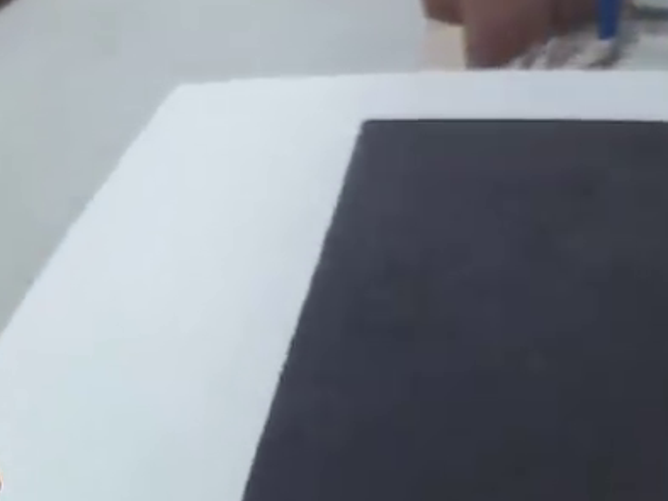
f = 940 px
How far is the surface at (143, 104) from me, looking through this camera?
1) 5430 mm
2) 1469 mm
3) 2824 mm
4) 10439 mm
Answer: 3
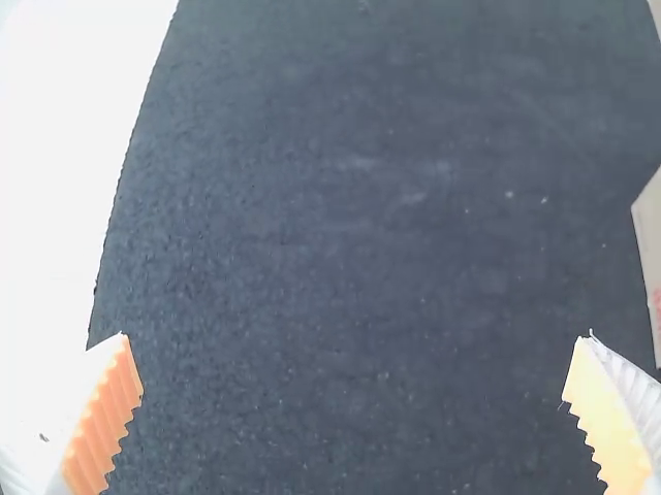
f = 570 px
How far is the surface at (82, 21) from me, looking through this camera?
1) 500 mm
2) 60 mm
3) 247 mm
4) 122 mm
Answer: 1
